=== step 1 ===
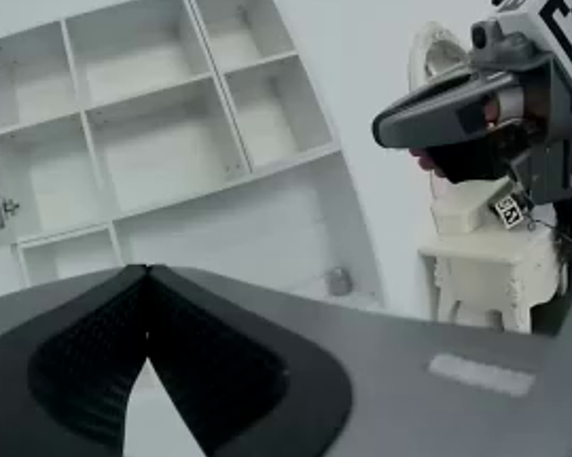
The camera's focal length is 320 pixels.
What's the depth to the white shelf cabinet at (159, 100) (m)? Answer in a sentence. The white shelf cabinet at (159, 100) lies at roughly 0.853 m from the camera.
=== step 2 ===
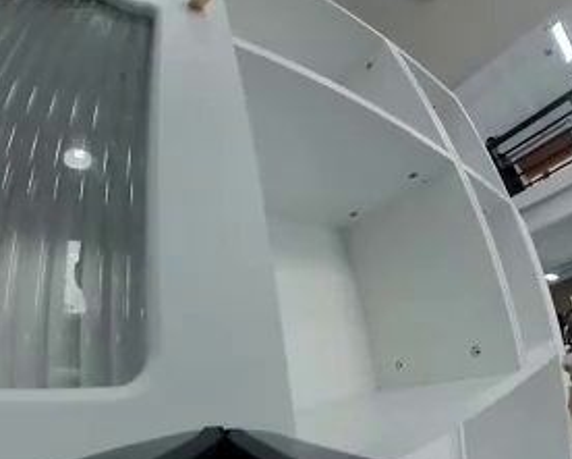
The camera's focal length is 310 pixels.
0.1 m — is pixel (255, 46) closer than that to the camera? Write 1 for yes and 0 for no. 0
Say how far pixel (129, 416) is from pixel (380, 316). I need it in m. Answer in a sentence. The Euclidean distance from pixel (129, 416) to pixel (380, 316) measures 0.495 m.
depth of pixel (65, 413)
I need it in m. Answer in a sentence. The range from the camera to pixel (65, 413) is 0.081 m.
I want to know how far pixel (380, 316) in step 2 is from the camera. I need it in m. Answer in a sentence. Measured from the camera, pixel (380, 316) in step 2 is 0.527 m away.
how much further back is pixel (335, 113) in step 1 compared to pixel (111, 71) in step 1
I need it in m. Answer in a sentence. Relative to the camera, pixel (335, 113) in step 1 is deeper than pixel (111, 71) in step 1 by 0.371 m.
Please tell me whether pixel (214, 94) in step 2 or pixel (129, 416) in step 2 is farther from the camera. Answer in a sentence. Between pixel (214, 94) in step 2 and pixel (129, 416) in step 2, the object deeper in the scene is pixel (214, 94) in step 2.
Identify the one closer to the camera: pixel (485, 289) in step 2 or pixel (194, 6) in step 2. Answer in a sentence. The nearer to the camera, of pixel (485, 289) in step 2 and pixel (194, 6) in step 2, is pixel (194, 6) in step 2.
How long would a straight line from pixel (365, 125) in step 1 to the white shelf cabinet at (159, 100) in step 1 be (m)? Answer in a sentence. A string stretched from pixel (365, 125) in step 1 to the white shelf cabinet at (159, 100) in step 1 would measure 0.833 m.
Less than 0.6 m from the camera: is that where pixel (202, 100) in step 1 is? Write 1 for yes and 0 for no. 0
